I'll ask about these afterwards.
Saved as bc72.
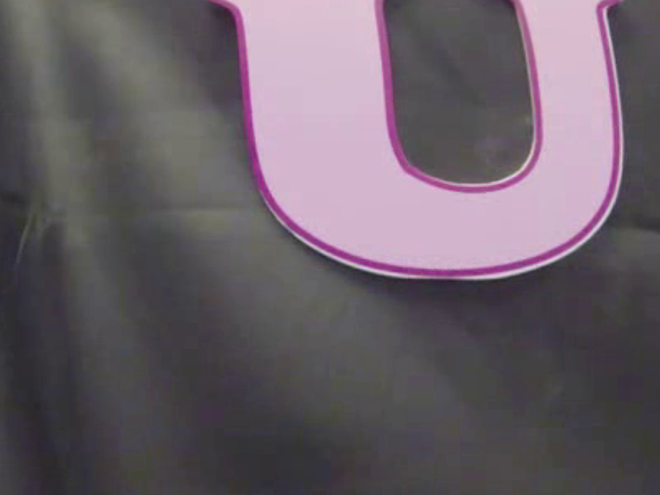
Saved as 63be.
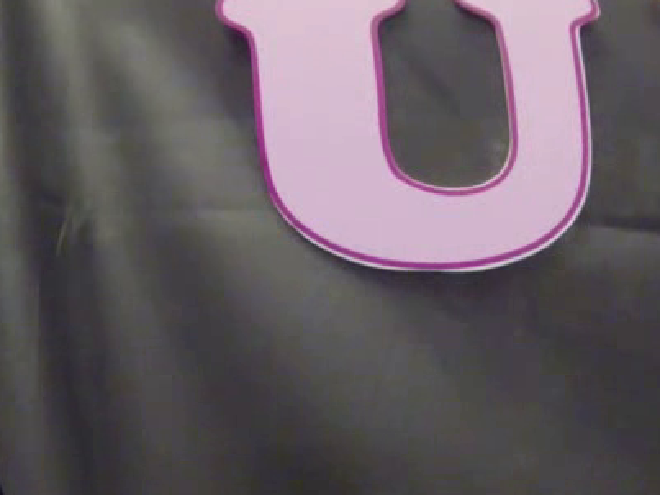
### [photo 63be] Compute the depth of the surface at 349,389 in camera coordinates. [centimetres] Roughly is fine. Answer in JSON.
{"result_cm": 43}

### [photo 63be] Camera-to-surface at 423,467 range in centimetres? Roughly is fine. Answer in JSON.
{"result_cm": 43}

